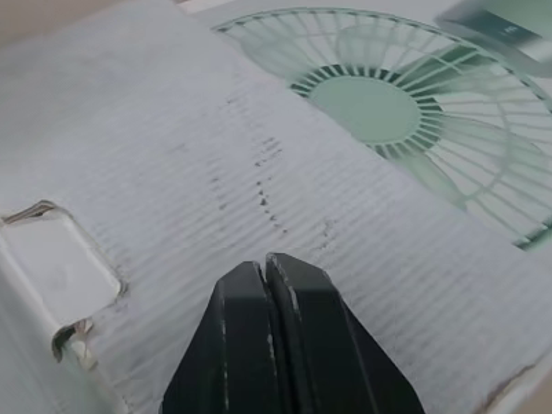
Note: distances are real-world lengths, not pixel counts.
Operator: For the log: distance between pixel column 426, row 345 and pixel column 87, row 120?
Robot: Approx. 3.6 inches.
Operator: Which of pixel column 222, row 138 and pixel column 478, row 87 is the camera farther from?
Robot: Pixel column 478, row 87.
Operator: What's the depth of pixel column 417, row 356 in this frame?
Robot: Approx. 3.9 inches.
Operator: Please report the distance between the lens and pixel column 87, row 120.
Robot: Approx. 5.1 inches.
